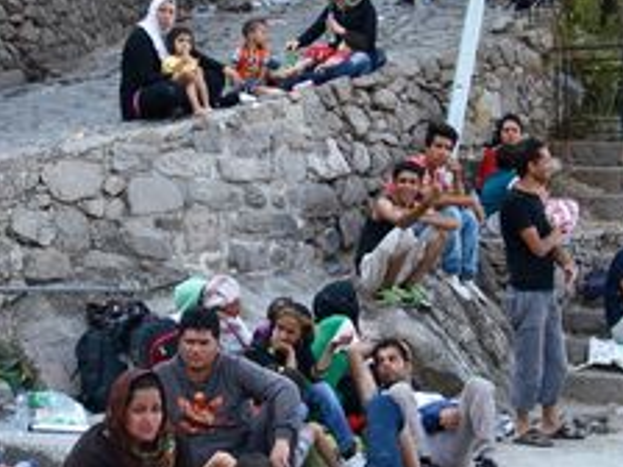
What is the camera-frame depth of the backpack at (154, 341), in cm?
874.2
